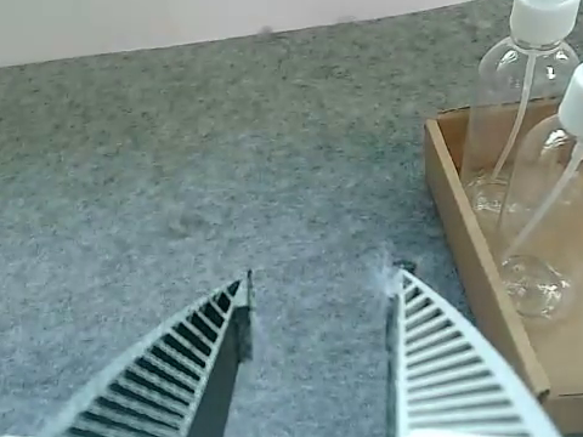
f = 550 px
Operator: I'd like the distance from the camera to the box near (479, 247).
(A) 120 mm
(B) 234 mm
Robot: B
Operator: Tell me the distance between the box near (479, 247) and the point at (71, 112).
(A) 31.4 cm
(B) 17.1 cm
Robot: A
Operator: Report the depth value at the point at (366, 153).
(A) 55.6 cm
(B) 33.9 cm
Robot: B
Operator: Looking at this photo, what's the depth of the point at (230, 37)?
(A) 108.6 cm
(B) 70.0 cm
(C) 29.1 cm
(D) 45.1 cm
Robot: D
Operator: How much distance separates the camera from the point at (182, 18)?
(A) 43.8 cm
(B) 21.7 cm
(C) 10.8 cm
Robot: A
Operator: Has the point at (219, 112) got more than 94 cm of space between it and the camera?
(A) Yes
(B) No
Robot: B
